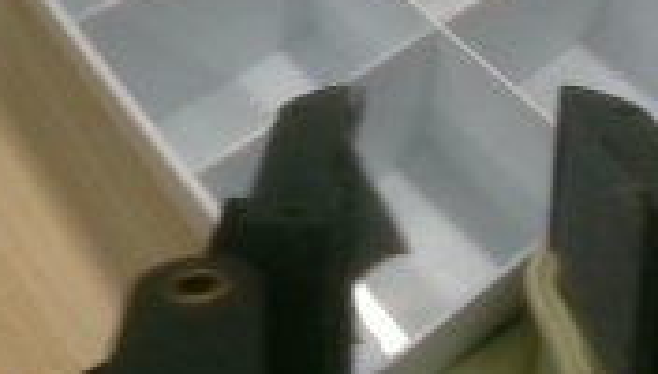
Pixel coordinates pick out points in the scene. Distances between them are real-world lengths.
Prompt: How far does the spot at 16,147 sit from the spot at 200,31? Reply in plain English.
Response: The estimated distance from the spot at 16,147 to the spot at 200,31 is 7 centimeters.

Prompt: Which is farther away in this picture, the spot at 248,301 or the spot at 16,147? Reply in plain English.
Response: When the spot at 248,301 and the spot at 16,147 are compared by camera distance, the farther is the spot at 16,147.

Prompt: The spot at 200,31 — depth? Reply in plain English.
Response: The camera is separated from the spot at 200,31 by 24 centimeters.

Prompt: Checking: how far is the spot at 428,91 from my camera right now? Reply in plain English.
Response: The spot at 428,91 appears at a camera distance of 23 centimeters.

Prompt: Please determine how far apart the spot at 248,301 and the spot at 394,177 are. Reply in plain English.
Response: The real-world distance between the spot at 248,301 and the spot at 394,177 is approximately 18 centimeters.

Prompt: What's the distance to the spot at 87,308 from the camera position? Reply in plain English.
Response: The range from the camera to the spot at 87,308 is 23 centimeters.

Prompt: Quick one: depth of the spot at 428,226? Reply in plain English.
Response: The picture puts the spot at 428,226 at a depth of 24 centimeters.

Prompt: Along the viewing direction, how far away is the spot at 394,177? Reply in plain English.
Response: Measured from the camera, the spot at 394,177 is 25 centimeters away.

